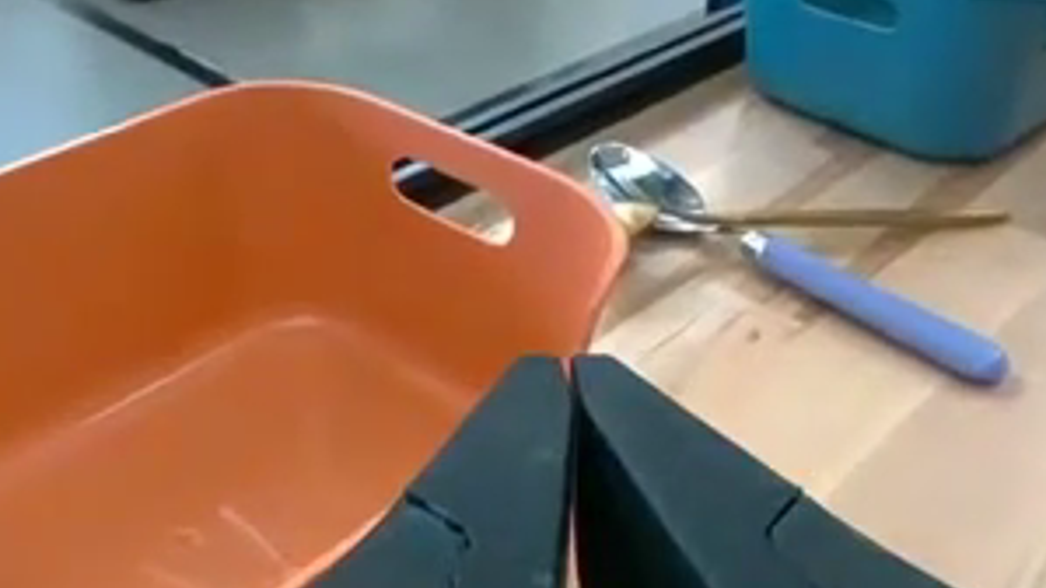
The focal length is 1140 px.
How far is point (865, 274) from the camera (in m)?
0.397
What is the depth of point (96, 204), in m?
0.315
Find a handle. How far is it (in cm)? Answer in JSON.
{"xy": [932, 337], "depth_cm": 35.2}
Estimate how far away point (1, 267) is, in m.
0.299
